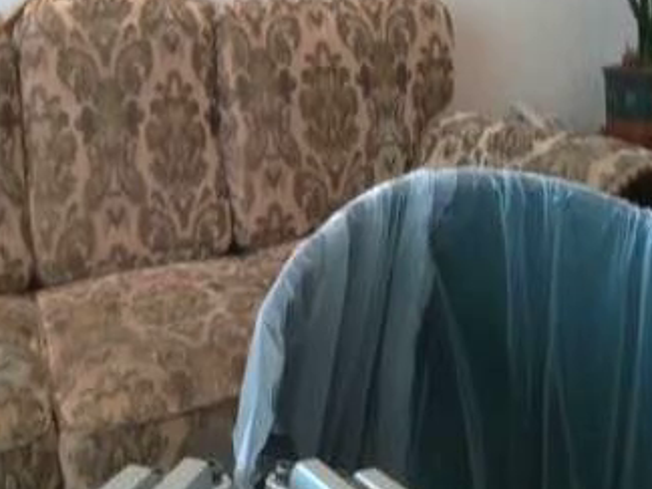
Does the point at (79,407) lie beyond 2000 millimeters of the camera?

No

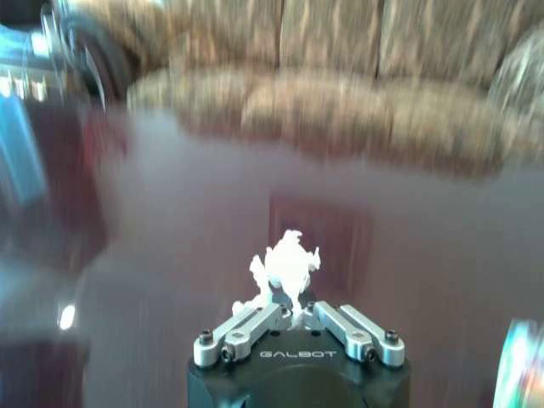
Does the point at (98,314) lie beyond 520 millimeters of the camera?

No

